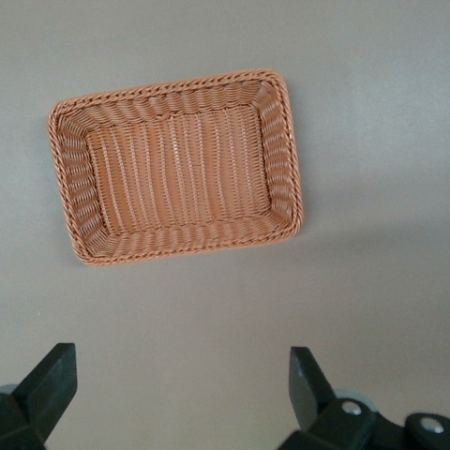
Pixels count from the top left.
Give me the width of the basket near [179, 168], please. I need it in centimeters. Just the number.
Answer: 24.3
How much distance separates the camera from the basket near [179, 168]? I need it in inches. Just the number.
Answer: 22.7
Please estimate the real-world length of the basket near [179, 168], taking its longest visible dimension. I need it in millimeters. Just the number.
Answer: 345
